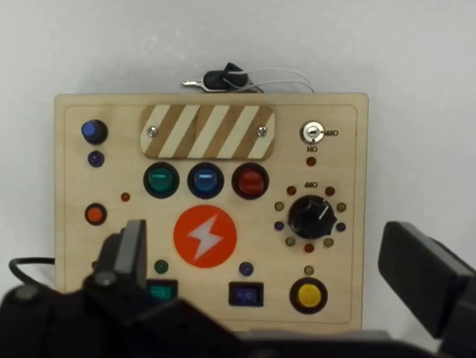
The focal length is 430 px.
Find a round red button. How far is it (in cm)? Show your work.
Location: (249, 181)
Endpoints: (237, 168), (263, 194)
Span in pixels = √((263 − 237)² + (194 − 168)²) = 37 px
Actual span ≈ 2.2 cm
Distance from the camera = focal length × actual span ÷ span in pixels = 430 × 2.2 ÷ 37 = 25.6 cm
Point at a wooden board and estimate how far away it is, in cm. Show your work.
Location: (256, 227)
Endpoints: (55, 203), (364, 211)
Span in pixels = √((364 − 55)² + (211 − 203)²) = 309 px
Actual span ≈ 19.3 cm
Distance from the camera = focal length × actual span ÷ span in pixels = 430 × 19.3 ÷ 309 = 26.9 cm
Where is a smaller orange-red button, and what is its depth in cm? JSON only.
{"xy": [95, 213], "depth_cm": 27.4}
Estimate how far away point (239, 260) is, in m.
0.27
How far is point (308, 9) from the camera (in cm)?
29.3
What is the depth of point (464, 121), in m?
0.29
